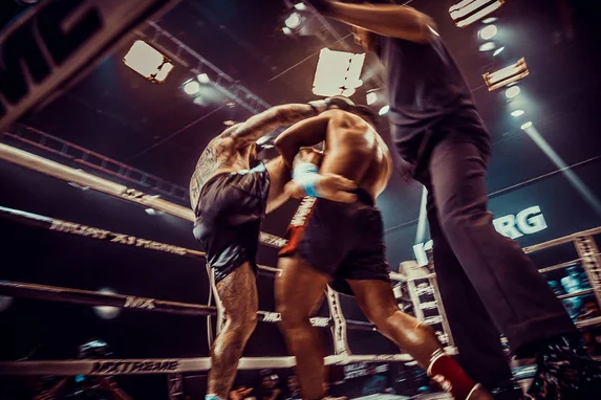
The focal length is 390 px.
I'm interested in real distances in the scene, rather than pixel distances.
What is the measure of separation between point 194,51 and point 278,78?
1.30 meters

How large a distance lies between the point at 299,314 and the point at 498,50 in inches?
228

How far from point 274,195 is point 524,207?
6.80m

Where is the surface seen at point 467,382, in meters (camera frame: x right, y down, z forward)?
(0.49, 0.53, 1.15)

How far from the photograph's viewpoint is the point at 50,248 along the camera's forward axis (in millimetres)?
3815

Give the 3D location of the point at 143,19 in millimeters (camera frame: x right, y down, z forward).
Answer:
(-139, -160, 344)

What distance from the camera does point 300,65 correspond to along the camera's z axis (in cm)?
549

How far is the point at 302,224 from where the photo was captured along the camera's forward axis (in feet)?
4.99

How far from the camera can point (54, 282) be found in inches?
148

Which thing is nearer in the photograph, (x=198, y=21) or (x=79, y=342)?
(x=79, y=342)

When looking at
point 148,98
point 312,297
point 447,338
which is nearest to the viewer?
point 312,297

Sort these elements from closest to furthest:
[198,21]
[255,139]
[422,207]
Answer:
[255,139], [198,21], [422,207]

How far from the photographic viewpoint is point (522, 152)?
761 cm

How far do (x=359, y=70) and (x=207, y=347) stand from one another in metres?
4.24

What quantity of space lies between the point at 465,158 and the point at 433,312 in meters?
7.02

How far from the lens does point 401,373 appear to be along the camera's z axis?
395 centimetres

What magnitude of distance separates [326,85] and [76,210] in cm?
360

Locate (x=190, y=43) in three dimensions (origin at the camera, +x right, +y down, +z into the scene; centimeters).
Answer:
(-138, -197, 487)

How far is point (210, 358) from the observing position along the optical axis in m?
1.48

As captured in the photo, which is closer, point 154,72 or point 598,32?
point 154,72

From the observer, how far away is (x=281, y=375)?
17.2 ft

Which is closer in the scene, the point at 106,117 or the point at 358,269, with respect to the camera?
the point at 358,269

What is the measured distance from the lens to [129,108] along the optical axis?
18.2ft
